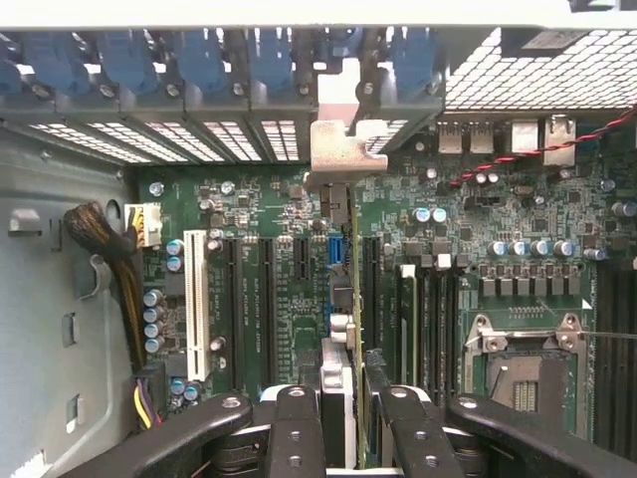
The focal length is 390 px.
range to the gpu at pixel (350, 398): 12.1 cm.
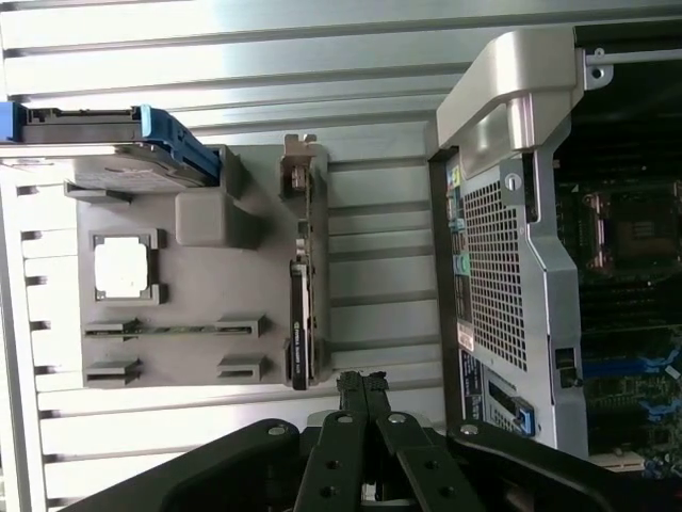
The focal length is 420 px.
range to point (587, 205): 35.4 cm.
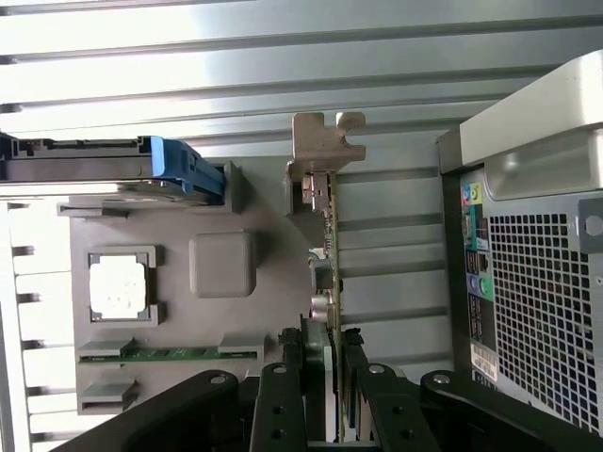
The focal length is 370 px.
range to the holder at pixel (174, 162): 15.4 cm.
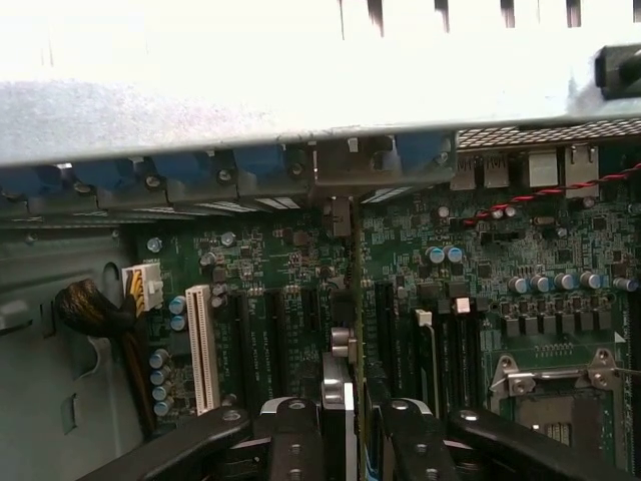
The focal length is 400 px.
range to the motherboard at pixel (521, 252): 22.2 cm.
